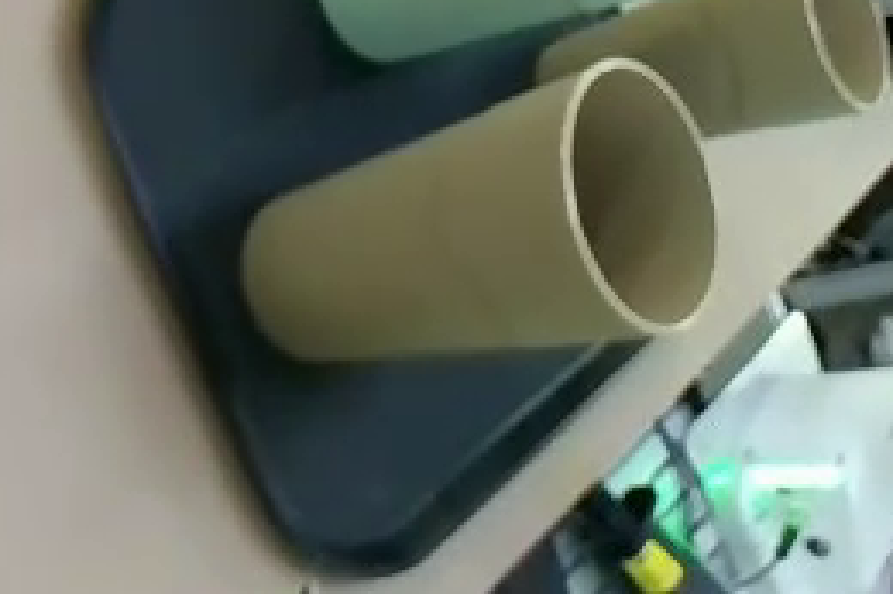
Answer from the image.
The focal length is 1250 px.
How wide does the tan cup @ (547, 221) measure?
70 millimeters
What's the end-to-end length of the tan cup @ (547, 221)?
164 millimeters
